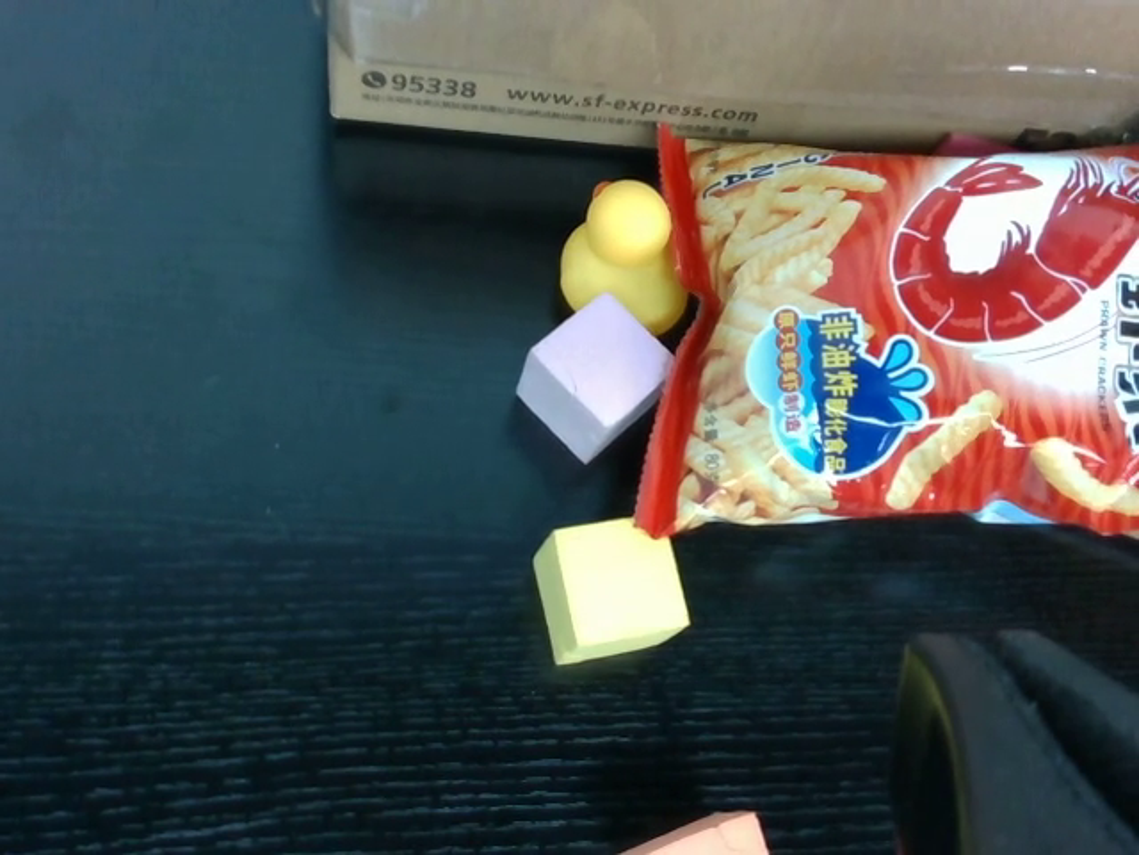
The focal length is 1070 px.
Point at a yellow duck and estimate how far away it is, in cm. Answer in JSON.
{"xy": [618, 253], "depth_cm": 36.4}
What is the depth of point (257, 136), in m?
0.390
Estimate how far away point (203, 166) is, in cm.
38.2
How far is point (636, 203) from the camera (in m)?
0.361
